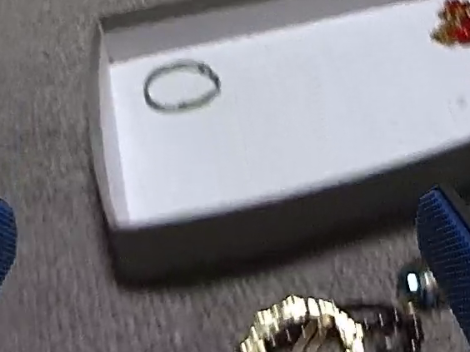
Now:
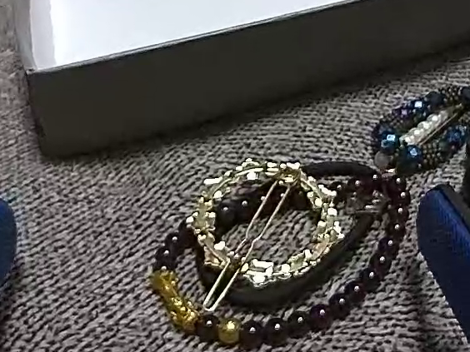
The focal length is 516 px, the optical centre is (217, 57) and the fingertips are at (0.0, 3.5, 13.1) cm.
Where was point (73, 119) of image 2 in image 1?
[148, 259]
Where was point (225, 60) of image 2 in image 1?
[280, 216]
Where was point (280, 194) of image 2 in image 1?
[317, 328]
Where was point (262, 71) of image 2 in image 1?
[309, 221]
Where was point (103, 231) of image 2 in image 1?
out of view
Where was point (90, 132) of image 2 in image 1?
[161, 266]
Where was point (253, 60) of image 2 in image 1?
[303, 214]
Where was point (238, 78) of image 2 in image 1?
[289, 228]
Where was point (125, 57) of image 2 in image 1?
[197, 218]
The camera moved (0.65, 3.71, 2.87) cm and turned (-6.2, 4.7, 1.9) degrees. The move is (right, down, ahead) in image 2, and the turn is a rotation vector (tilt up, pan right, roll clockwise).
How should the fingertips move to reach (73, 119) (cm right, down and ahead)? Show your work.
Same point in image 1: (148, 259)
Lens distortion: too large to triangulate
Estimated depth ≈ 15.6 cm
Right of the camera = (x − centre x) × depth / focal length = (73 − 217) × 15.6 / 516 = -4.4 cm
Down from the camera = (y − centre y) × depth / focal length = (119 − 57) × 15.6 / 516 = 1.9 cm
From the fingertips = (right, down, depth) − fingertips = (-4.4, 1.9, 15.6) − (0.0, 3.5, 13.1) = (-4.4, -1.6, 2.5) cm
If I closed now, would that point be between the fingertips? no
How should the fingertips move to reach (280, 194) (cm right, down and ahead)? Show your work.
Same point in image 1: (317, 328)
Lens distortion: too large to triangulate
Estimated depth ≈ 14.3 cm
Right of the camera = (x − centre x) × depth / focal length = (280 − 217) × 14.3 / 516 = 1.7 cm
Down from the camera = (y − centre y) × depth / focal length = (194 − 57) × 14.3 / 516 = 3.8 cm
From the fingertips = (right, down, depth) − fingertips = (1.7, 3.8, 14.3) − (0.0, 3.5, 13.1) = (1.7, 0.3, 1.2) cm
If I closed now, would that point be between the fingertips? maybe
